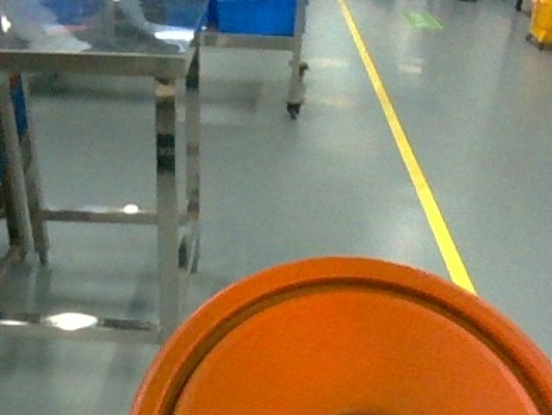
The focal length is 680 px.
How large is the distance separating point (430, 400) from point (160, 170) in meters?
1.237

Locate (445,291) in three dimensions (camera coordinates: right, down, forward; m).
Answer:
(0.017, 0.009, 0.070)

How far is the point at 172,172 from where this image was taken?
1284 millimetres

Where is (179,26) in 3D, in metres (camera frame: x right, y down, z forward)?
(-0.199, -0.366, 1.422)

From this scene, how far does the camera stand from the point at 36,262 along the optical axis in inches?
80.64

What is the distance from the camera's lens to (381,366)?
68 millimetres

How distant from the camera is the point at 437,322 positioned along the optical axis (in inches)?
2.70

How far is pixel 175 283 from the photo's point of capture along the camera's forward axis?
1394mm

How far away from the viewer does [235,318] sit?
0.069 meters

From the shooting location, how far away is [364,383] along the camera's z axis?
6.8 cm

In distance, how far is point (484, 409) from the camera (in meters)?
0.068

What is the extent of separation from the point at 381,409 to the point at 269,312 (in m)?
0.015

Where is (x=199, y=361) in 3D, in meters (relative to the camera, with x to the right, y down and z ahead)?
(-0.008, 0.016, 0.068)

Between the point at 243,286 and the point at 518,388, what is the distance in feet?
0.096

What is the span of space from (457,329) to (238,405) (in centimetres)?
2.3

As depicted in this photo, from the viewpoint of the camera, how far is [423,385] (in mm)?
68
